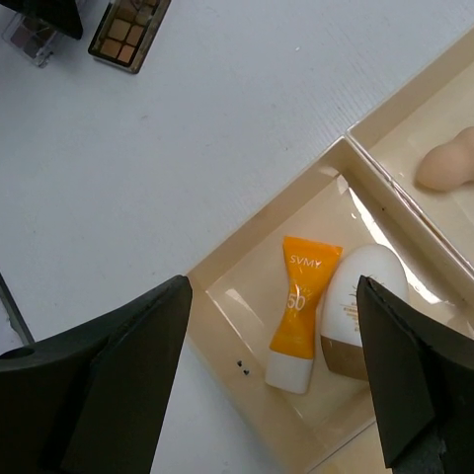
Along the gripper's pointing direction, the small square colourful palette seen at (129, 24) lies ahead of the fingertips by 0.303 m.
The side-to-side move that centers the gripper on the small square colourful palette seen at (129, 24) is 0.146 m left.
